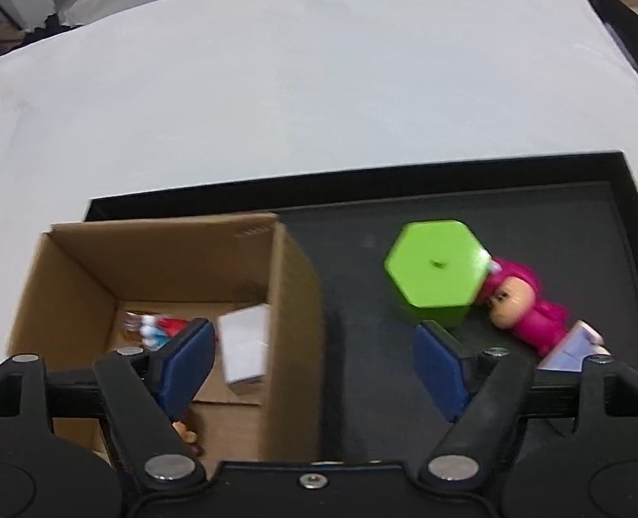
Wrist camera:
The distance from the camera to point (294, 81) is 16 in.
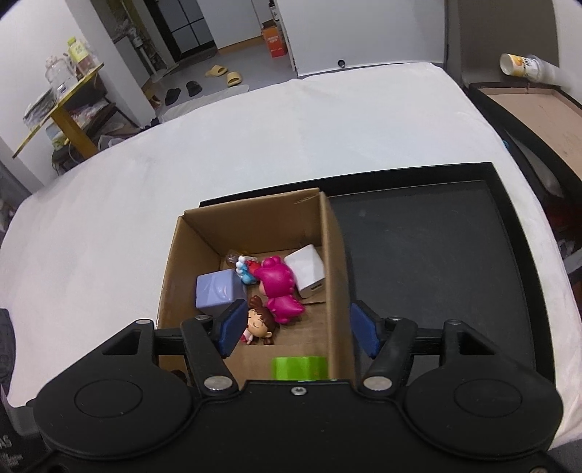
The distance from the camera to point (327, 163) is 15 in.
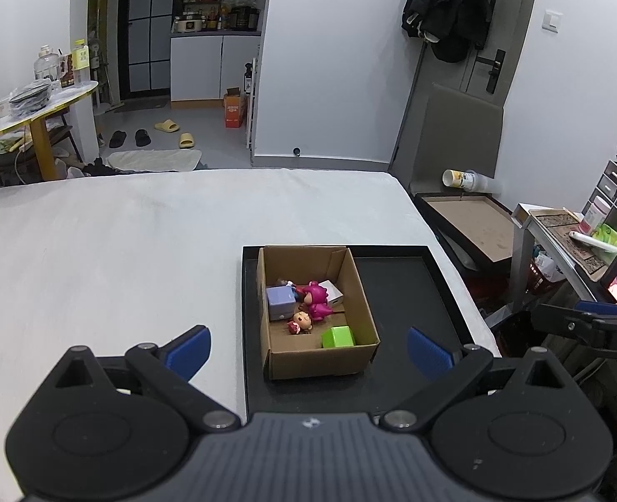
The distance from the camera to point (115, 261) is 21 in.
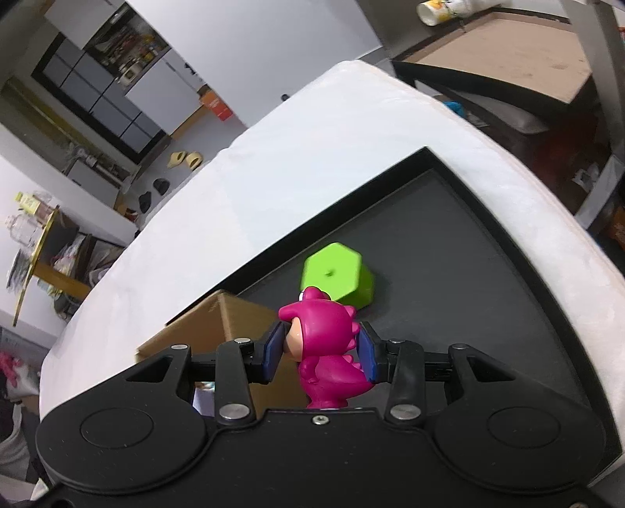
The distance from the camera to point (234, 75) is 44 in.
